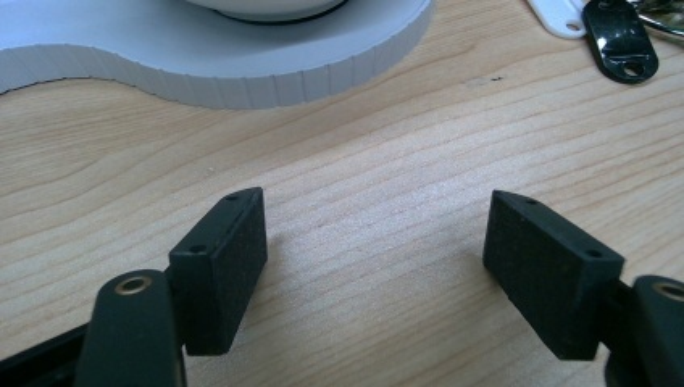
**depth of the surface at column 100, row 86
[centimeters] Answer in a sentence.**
The distance between the lens and the surface at column 100, row 86 is 14.0 cm.

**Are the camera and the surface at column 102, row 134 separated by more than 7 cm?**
Yes.

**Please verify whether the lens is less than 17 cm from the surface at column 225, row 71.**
Yes.

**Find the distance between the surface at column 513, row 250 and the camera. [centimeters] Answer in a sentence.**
The distance between the lens and the surface at column 513, row 250 is 8.0 cm.

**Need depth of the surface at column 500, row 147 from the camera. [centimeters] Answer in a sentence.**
Measured from the camera, the surface at column 500, row 147 is 12.6 cm away.

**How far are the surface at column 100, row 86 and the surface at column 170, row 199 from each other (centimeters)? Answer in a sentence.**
distance from the surface at column 100, row 86 to the surface at column 170, row 199 is roughly 6.5 cm

